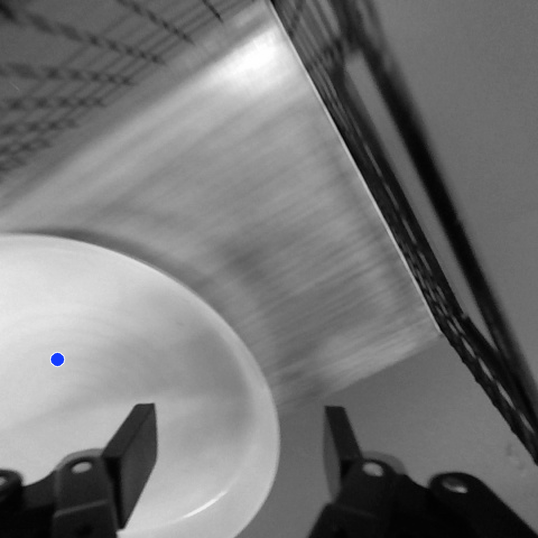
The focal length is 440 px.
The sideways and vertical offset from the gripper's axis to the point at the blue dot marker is 85 millimetres to the left and 17 millimetres up.
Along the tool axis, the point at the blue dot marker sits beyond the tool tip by 32 millimetres.
